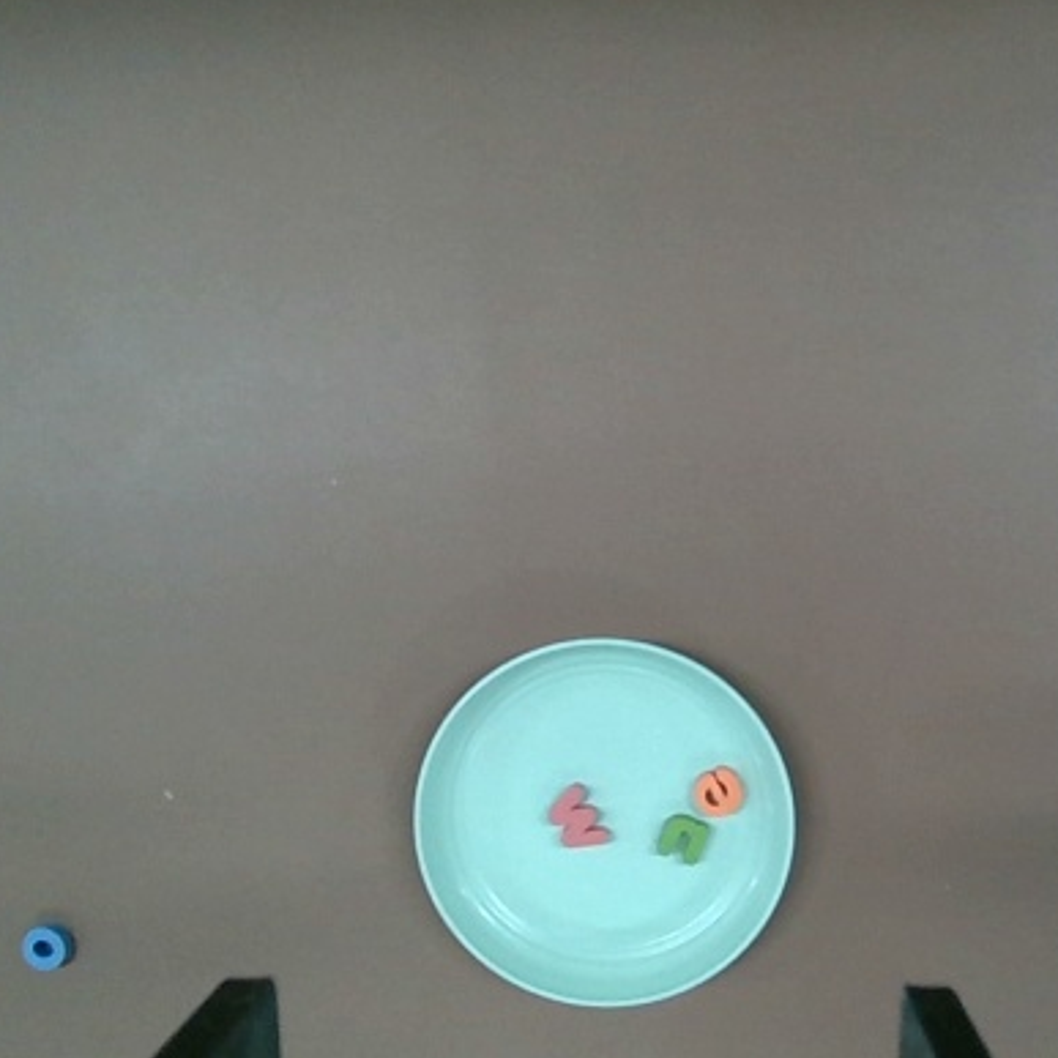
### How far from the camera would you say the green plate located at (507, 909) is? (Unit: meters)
Estimated at 0.575 m.

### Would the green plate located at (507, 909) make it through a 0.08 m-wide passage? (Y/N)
N

